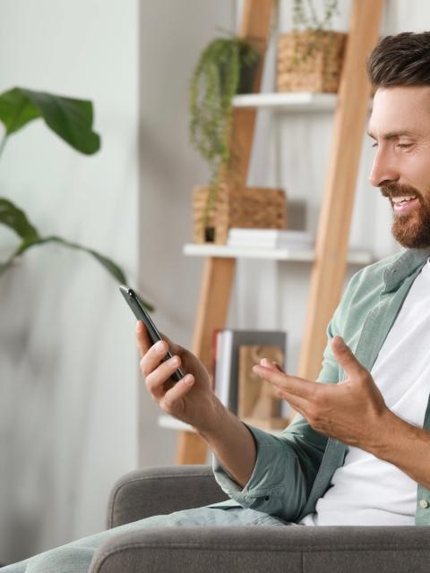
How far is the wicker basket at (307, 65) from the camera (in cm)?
297.1
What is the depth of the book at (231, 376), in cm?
306.4
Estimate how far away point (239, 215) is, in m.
3.141
